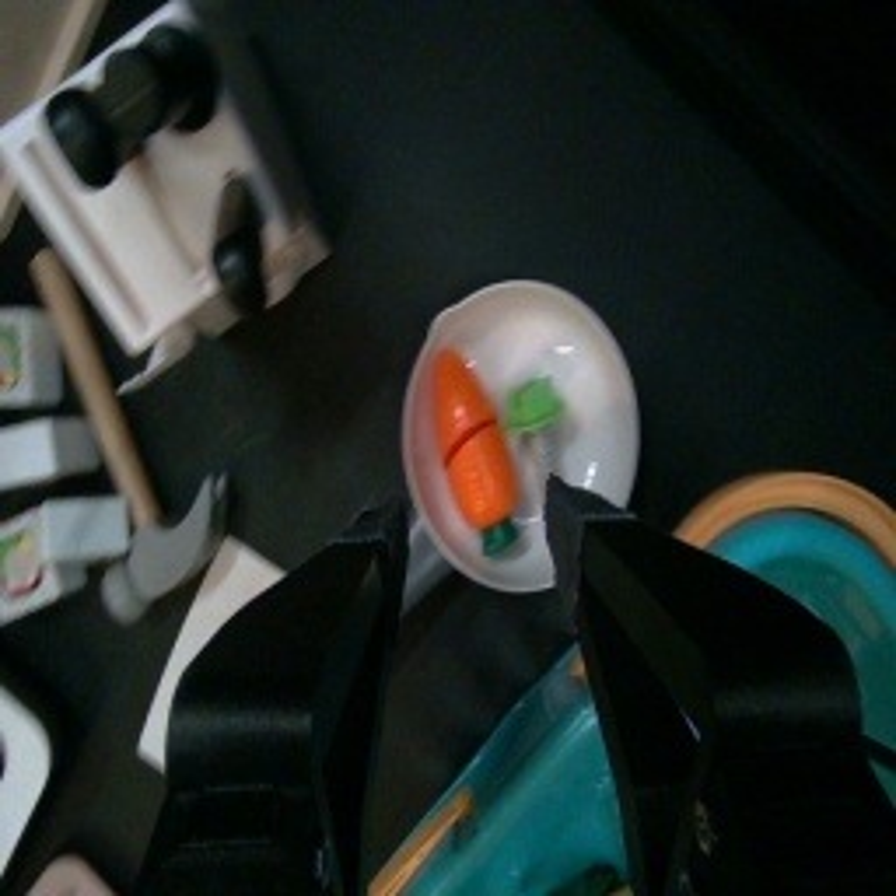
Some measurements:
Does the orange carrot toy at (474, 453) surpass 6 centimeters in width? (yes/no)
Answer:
No.
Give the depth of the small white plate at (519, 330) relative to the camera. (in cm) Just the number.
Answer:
28.7
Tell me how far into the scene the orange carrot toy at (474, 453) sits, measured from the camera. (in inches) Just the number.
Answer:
10.7
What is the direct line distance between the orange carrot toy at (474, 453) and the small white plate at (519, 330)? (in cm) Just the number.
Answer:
5.6
